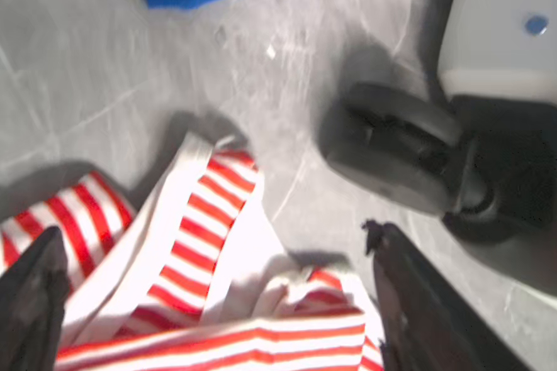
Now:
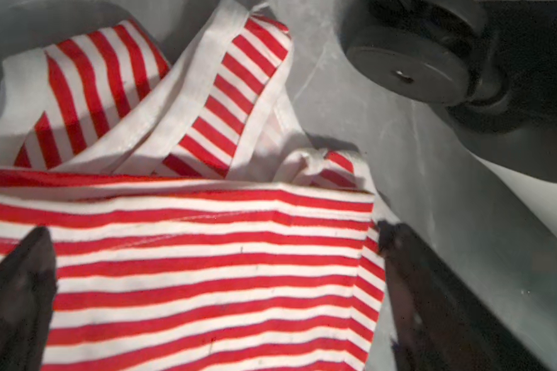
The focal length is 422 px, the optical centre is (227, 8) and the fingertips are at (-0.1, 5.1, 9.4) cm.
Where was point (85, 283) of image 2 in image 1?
out of view
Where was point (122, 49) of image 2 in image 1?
[81, 209]
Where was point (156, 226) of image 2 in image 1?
out of view
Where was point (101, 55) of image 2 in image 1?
[59, 221]
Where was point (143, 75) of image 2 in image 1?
[106, 231]
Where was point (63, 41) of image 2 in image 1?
[20, 213]
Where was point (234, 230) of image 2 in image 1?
out of view
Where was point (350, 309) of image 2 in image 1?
out of view
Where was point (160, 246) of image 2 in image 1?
out of view
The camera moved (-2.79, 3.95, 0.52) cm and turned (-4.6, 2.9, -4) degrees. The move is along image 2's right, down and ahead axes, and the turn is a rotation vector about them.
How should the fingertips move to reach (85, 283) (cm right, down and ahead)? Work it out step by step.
Match in image 1: out of view, so can't triangulate
Depth ≈ 15.5 cm
Right of the camera ≈ -5.2 cm
Down from the camera ≈ 9.5 cm
From the fingertips = (right, down, depth) - fingertips = (-5.2, 9.5, 15.5) - (-0.1, 5.1, 9.4) = (-5.1, 4.4, 6.1) cm
Between the fingers? no
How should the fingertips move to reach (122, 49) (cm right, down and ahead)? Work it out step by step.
Match in image 1: (81, 209)
Lens distortion: small, but non-square pixels can throw off triangulation
Depth ≈ 15.3 cm
Right of the camera = (x - centre x) * depth / focal length = (122 - 227) * 15.3 / 422 = -3.8 cm
Down from the camera = (y - centre y) * depth / focal length = (49 - 8) * 15.3 / 422 = 1.5 cm
From the fingertips = (right, down, depth) - fingertips = (-3.8, 1.5, 15.3) - (-0.1, 5.1, 9.4) = (-3.7, -3.6, 5.9) cm
Between the fingers? no
